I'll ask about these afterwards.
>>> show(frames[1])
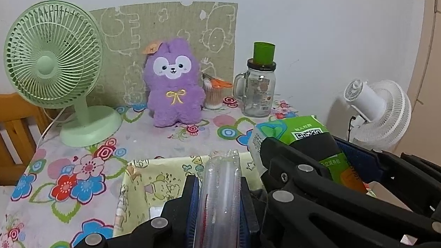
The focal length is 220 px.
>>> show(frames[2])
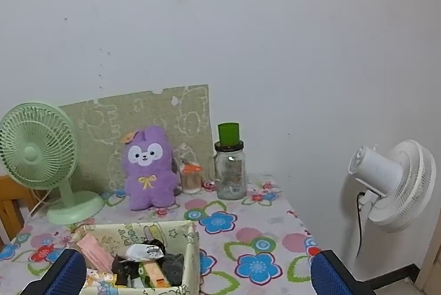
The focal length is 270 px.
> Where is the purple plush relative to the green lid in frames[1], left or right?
left
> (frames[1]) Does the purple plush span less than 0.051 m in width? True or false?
False
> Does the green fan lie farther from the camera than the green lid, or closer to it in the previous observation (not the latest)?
closer
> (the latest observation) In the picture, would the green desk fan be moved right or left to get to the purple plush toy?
right
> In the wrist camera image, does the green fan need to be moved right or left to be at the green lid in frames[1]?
right
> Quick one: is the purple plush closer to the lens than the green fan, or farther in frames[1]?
farther
